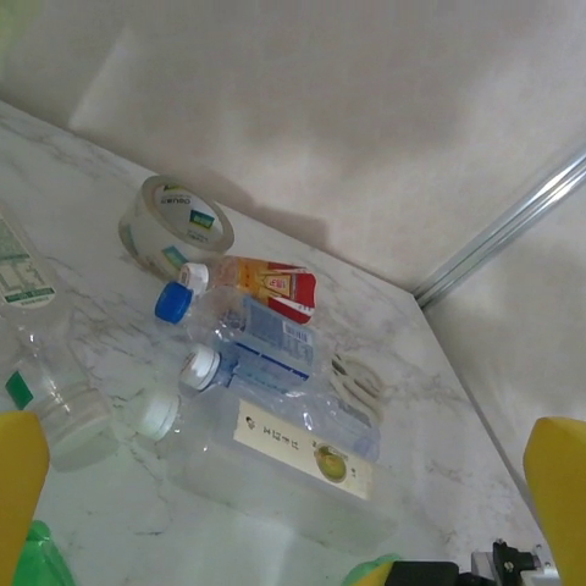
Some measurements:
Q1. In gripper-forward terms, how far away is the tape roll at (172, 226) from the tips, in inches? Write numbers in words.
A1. Thirteen inches.

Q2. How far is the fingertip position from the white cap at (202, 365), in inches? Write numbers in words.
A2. Ten inches.

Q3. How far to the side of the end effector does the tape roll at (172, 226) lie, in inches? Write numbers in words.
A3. Left four inches.

